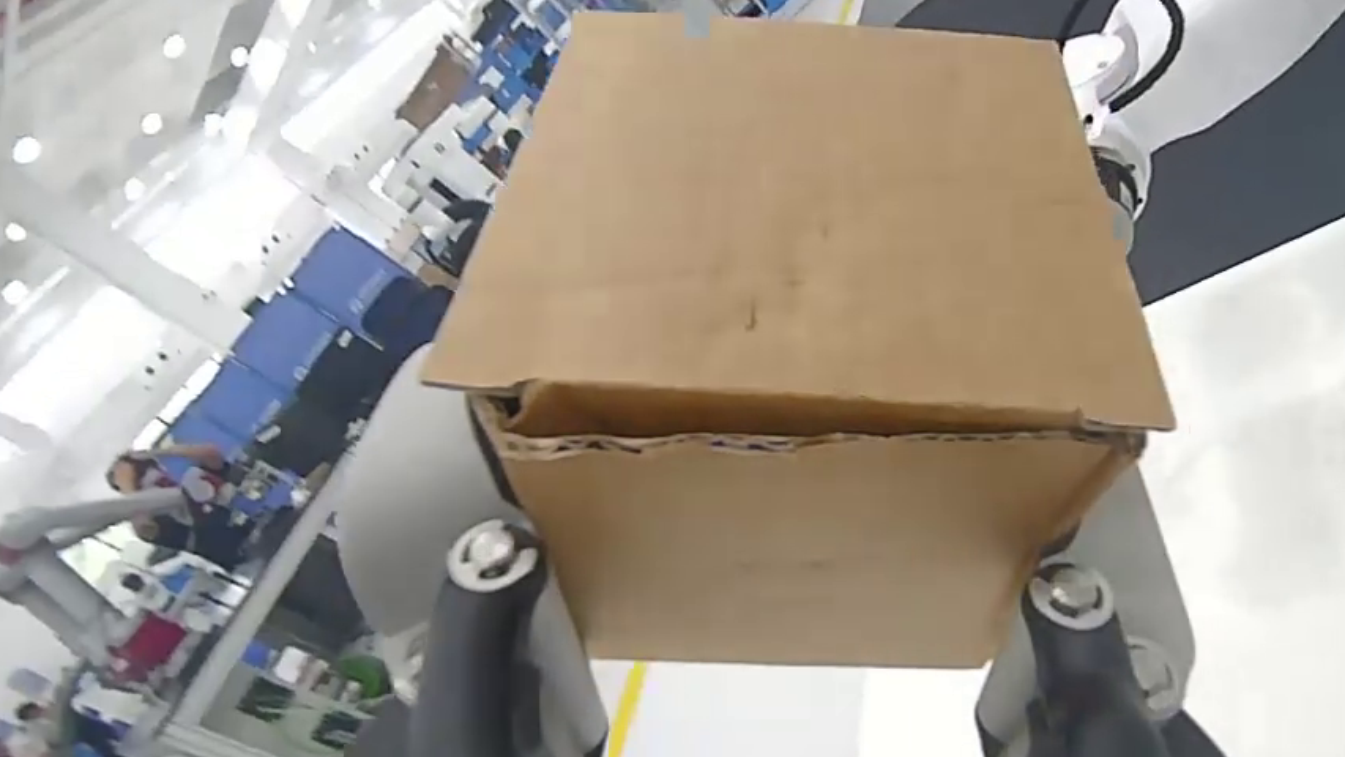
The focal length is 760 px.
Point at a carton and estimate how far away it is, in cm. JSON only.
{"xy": [781, 317], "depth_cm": 8.5}
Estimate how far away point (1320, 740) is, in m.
0.443
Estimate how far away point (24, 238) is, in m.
6.272
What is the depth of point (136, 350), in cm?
682.1
